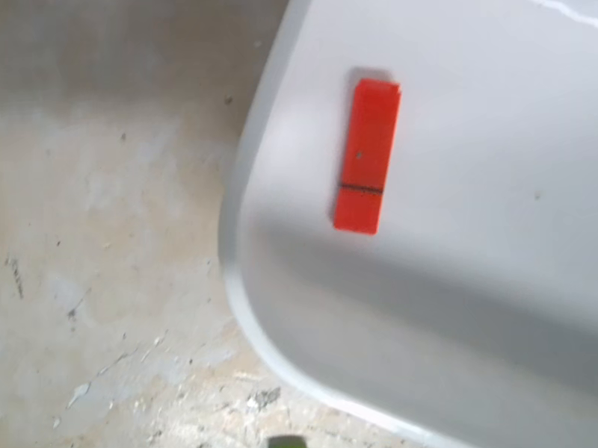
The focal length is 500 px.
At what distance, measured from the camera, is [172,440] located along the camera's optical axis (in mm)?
220

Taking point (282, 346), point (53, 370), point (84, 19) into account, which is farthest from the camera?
point (53, 370)

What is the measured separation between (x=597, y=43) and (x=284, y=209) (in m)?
0.136

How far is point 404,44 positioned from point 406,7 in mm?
13

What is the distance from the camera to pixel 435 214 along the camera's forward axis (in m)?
0.213

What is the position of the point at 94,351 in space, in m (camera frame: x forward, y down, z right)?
(0.209, 0.051, -0.089)

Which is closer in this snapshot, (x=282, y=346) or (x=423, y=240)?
(x=282, y=346)

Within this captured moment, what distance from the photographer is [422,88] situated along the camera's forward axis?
0.669 feet

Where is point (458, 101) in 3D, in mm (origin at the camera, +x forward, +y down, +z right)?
(206, -45, 61)

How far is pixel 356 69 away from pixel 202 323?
0.382 feet

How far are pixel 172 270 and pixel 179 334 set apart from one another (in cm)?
2.6

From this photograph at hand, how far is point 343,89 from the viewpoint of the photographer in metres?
0.200

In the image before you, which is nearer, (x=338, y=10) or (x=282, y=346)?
(x=282, y=346)

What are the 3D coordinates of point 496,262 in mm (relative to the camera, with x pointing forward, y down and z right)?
(219, 14, 79)

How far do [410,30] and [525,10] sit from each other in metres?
0.045

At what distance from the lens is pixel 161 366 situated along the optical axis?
21.4 centimetres

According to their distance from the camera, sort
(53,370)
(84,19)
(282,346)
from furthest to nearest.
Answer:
1. (53,370)
2. (84,19)
3. (282,346)

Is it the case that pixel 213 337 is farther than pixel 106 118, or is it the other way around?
pixel 213 337

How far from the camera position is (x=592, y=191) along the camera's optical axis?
219 millimetres

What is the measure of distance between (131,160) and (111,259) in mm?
40

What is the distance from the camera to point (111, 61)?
190 mm

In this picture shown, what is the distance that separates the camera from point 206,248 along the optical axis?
20.7 centimetres

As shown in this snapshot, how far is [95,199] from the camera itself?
198 millimetres
